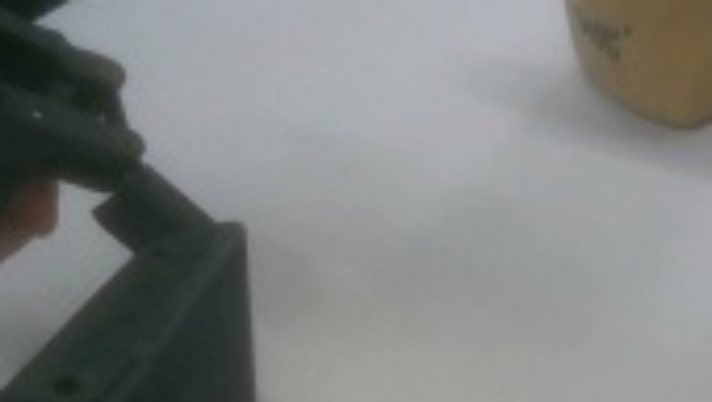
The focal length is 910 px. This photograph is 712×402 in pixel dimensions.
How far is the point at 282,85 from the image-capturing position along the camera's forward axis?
0.417 metres

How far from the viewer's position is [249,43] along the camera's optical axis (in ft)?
1.509

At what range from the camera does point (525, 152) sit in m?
0.325

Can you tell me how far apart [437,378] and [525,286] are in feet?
0.135

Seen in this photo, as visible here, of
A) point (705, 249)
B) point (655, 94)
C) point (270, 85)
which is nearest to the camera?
point (705, 249)

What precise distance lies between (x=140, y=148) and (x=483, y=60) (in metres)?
0.180

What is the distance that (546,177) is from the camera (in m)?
0.310

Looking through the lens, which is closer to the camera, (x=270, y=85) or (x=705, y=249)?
(x=705, y=249)

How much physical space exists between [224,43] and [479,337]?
0.844ft

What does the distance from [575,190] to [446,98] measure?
8.7 centimetres

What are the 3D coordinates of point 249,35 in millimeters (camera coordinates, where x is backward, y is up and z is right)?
(-468, 83, -52)

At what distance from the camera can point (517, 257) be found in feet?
0.931

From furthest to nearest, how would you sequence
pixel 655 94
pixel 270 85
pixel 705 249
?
pixel 270 85 > pixel 655 94 > pixel 705 249

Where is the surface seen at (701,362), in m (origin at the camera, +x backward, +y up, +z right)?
(-0.231, -0.043, 0.091)

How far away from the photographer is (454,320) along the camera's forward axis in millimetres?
271

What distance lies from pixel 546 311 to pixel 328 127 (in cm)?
14.8

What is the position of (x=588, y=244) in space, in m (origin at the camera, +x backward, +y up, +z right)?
(-0.278, -0.014, 0.073)

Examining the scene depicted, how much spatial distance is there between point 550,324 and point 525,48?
16.0 centimetres

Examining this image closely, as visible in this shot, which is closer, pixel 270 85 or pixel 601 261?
pixel 601 261

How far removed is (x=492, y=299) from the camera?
10.75 inches

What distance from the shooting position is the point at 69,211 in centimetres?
38.5

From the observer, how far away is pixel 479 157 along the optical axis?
330 mm
